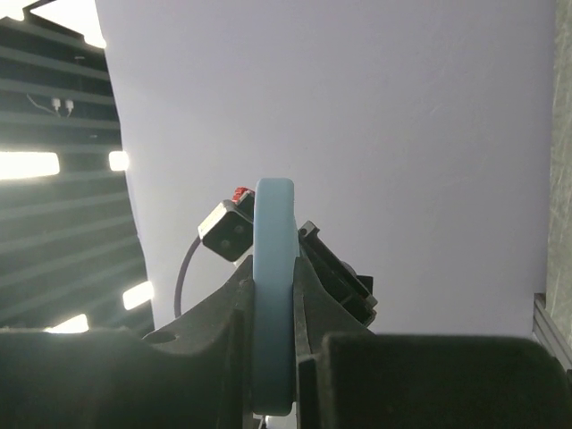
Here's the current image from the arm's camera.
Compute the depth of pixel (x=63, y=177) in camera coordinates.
89 inches.

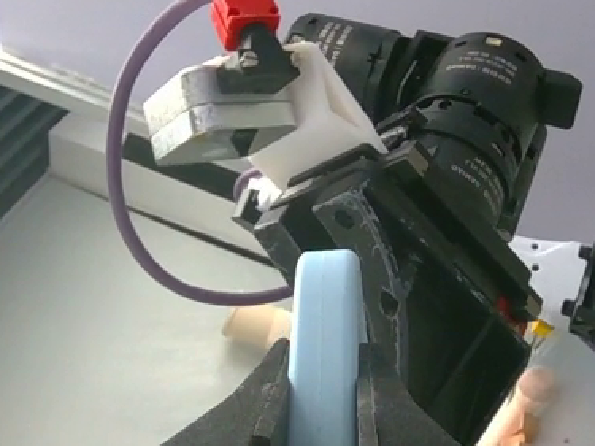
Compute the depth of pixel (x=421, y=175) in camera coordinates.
9 inches.

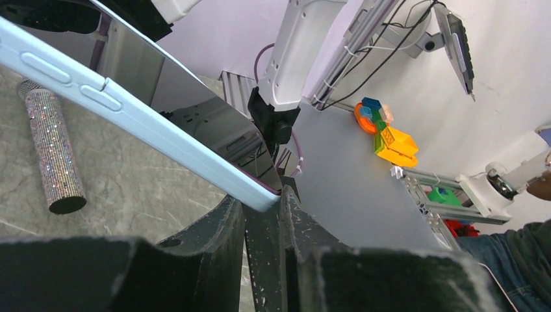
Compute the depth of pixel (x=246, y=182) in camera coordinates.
5 inches.

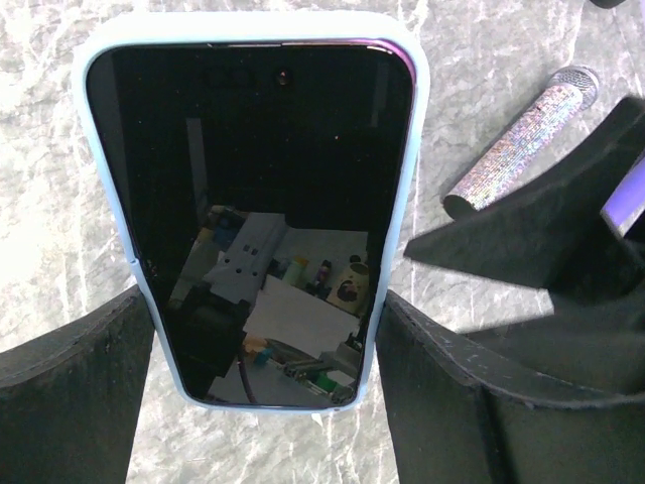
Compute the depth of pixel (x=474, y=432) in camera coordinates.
3 inches.

